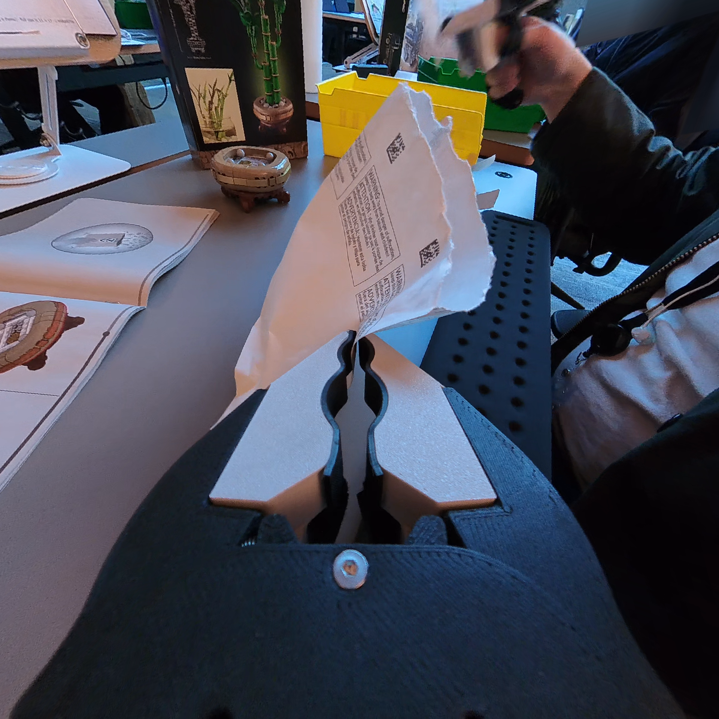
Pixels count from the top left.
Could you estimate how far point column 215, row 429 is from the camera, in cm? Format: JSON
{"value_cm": 8}
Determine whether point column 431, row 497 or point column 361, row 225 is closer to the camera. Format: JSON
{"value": "point column 431, row 497"}
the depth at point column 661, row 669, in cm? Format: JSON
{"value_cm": 16}
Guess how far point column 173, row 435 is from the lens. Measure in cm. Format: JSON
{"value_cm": 20}
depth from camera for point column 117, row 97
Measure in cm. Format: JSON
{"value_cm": 179}
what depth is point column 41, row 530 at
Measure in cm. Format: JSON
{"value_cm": 16}
